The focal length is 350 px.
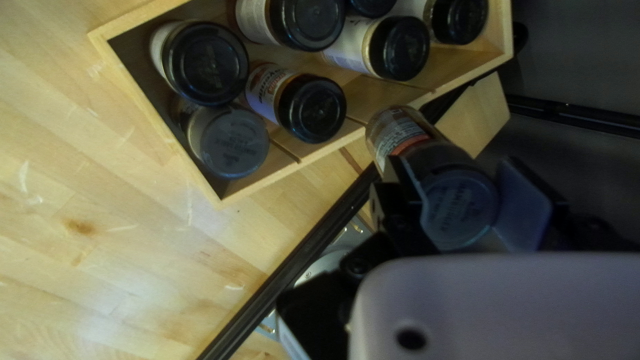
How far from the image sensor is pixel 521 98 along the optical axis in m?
0.711

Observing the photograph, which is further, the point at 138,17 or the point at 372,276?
the point at 138,17

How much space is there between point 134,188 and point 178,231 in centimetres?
6.0

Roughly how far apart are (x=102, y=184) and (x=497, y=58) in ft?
1.124

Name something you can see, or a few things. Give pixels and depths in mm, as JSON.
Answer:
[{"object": "grey-lidded jar", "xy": [233, 143], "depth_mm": 202}, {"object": "spice jar", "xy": [402, 135], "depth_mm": 190}, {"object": "spice box", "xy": [370, 95], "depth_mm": 320}]

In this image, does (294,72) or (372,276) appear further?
(294,72)

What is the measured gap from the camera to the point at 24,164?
0.256 metres

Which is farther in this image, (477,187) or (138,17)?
(138,17)

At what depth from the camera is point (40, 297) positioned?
29.4 centimetres

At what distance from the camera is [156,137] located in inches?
11.65

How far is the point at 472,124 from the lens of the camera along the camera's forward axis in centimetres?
50.7

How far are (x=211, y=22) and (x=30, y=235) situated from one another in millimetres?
231

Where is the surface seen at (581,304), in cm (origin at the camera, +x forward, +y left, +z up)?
(7.4, -5.7, -2.8)

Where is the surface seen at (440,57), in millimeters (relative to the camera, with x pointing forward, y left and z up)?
(326, -119, 109)

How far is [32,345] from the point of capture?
0.305 metres

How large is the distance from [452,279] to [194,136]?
16.5 cm

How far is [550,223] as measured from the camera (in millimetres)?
124

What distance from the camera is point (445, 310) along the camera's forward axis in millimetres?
77
